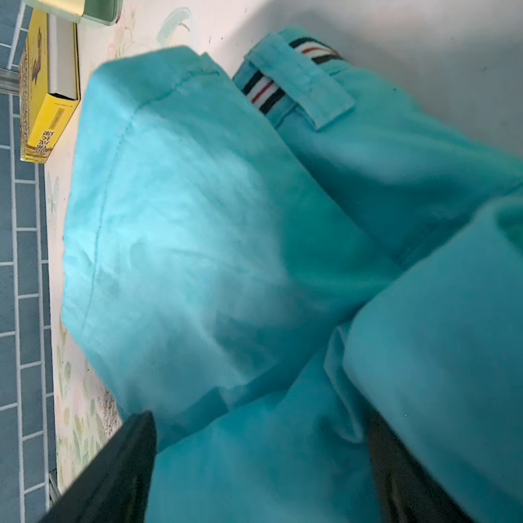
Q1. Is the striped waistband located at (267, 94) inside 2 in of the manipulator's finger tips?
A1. no

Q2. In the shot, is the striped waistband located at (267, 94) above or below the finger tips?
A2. above

